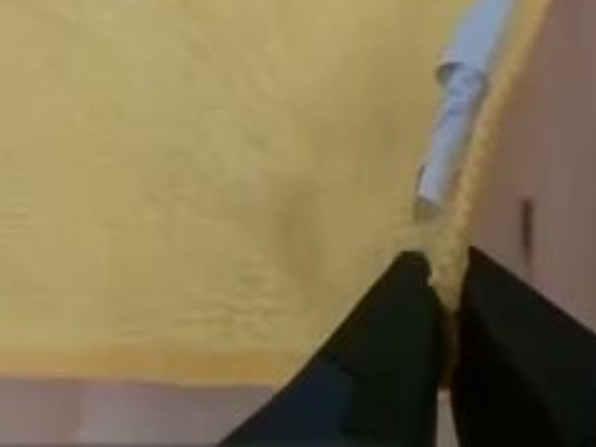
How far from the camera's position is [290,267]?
149 mm

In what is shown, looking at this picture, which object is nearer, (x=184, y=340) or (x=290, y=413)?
(x=290, y=413)

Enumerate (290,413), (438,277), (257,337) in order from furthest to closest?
(257,337) → (438,277) → (290,413)

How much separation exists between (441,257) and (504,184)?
0.05 m

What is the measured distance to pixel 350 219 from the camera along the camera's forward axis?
146 mm

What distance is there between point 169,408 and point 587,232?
0.08m

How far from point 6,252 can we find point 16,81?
0.03 metres

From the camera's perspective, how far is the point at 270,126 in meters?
0.15

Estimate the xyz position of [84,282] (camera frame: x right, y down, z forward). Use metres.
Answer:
(-0.040, 0.011, 0.159)

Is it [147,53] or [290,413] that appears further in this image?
[147,53]

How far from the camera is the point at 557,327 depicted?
79 mm

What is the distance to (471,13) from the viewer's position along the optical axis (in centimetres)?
14.4

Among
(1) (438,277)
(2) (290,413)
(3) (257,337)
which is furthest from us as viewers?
(3) (257,337)

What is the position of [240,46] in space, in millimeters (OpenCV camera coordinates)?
(-11, -34, 152)

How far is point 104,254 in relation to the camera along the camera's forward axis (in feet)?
0.52

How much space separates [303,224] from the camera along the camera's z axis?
14.8 centimetres

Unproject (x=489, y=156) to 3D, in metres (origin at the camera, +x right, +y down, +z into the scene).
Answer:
(0.034, -0.012, 0.143)

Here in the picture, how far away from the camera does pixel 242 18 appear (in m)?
0.15

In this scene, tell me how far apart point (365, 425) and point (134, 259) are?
0.10 meters

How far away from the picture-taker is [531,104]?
143 mm

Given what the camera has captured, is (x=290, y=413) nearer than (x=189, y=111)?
Yes

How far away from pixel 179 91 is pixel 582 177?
76mm
